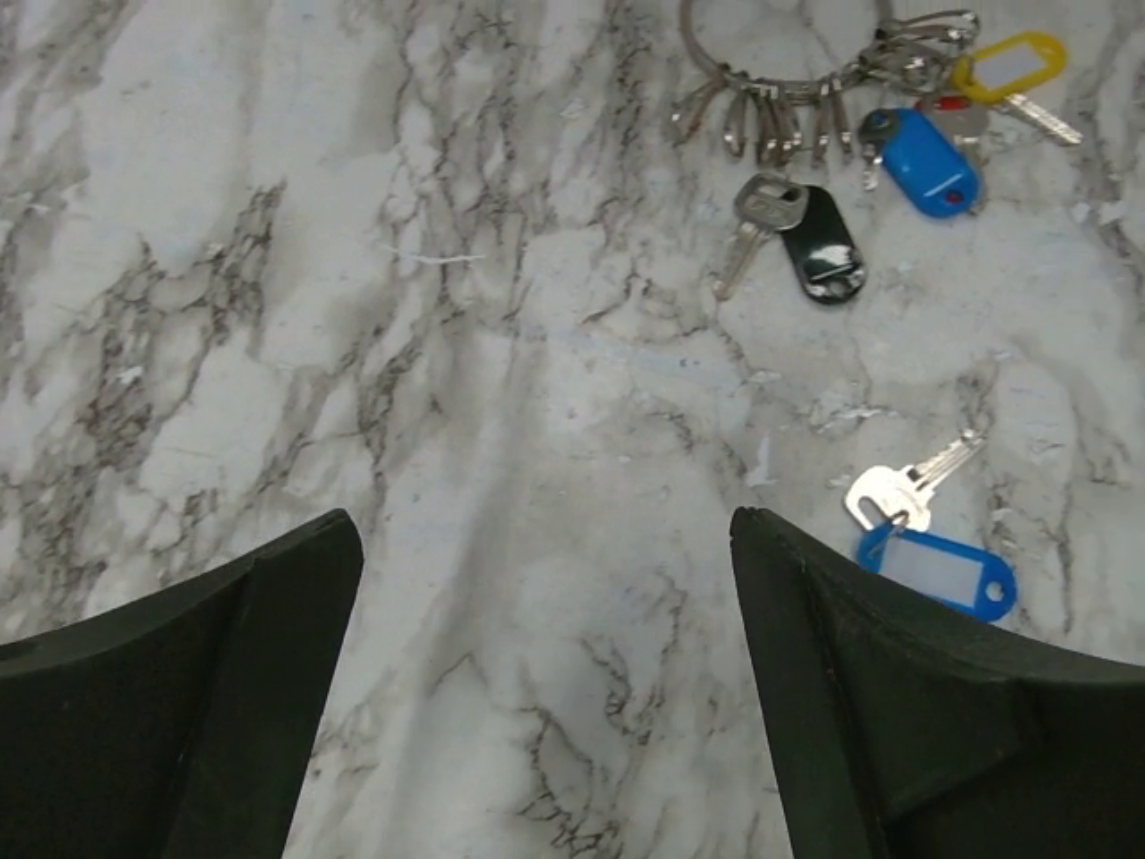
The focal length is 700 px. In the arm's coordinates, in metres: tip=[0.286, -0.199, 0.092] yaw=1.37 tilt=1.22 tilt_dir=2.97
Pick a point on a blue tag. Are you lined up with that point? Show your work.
Blue tag: pixel (963, 577)
Where the gripper would land, going straight down: (572, 578)
Error right in the picture: about 0.121 m
Error up in the picture: about -0.002 m
Picture right, in the arm's axes = (cos(yaw), sin(yaw)) = (cos(1.37), sin(1.37)) = (0.199, 0.980)
Picture up, in the arm's axes = (-sin(yaw), cos(yaw)) = (-0.980, 0.199)
Move = error right * picture right + error up * picture up = 0.121 * (0.199, 0.980) + (-0.002) * (-0.980, 0.199) = (0.026, 0.118) m
New position = tip + move = (0.286, -0.199) + (0.026, 0.118) = (0.312, -0.081) m
Distance to move = sqrt(0.026^2 + 0.118^2) = 0.121 m
Lined up (within 0.02 m)? 0.121 >= 0.02, so no
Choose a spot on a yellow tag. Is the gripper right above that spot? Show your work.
Yellow tag: pixel (1024, 61)
Where the gripper would land, going straight down: (572, 578)
Error right in the picture: about 0.177 m
Error up in the picture: about 0.193 m
Picture right, in the arm's axes = (cos(yaw), sin(yaw)) = (cos(1.37), sin(1.37)) = (0.199, 0.980)
Picture up, in the arm's axes = (-sin(yaw), cos(yaw)) = (-0.980, 0.199)
Move = error right * picture right + error up * picture up = 0.177 * (0.199, 0.980) + 0.193 * (-0.980, 0.199) = (-0.154, 0.212) m
New position = tip + move = (0.286, -0.199) + (-0.154, 0.212) = (0.132, 0.013) m
Distance to move = sqrt((-0.154)^2 + 0.212^2) = 0.262 m
Lined up (within 0.02 m)? 0.262 >= 0.02, so no
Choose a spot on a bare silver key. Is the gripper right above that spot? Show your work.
Bare silver key: pixel (770, 204)
Where the gripper would land, going straight down: (572, 578)
Error right in the picture: about 0.073 m
Error up in the picture: about 0.131 m
Picture right, in the arm's axes = (cos(yaw), sin(yaw)) = (cos(1.37), sin(1.37)) = (0.199, 0.980)
Picture up, in the arm's axes = (-sin(yaw), cos(yaw)) = (-0.980, 0.199)
Move = error right * picture right + error up * picture up = 0.073 * (0.199, 0.980) + 0.131 * (-0.980, 0.199) = (-0.114, 0.098) m
New position = tip + move = (0.286, -0.199) + (-0.114, 0.098) = (0.172, -0.101) m
Distance to move = sqrt((-0.114)^2 + 0.098^2) = 0.150 m
Lined up (within 0.02 m)? 0.150 >= 0.02, so no
